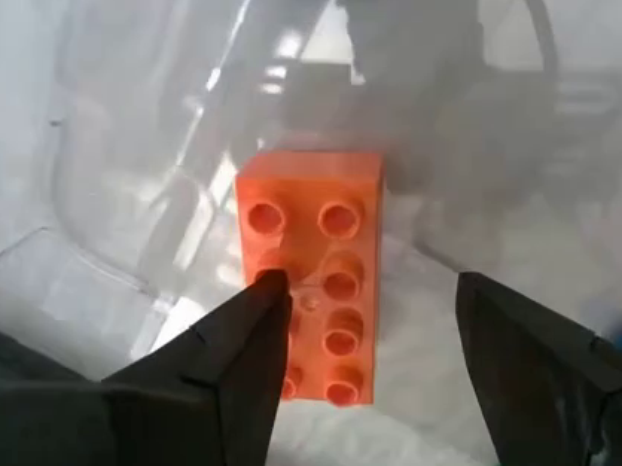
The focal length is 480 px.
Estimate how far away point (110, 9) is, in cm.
12.2
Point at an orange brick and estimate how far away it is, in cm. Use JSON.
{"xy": [307, 191], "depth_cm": 10.2}
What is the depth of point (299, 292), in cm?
11.0
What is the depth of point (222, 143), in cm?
13.2
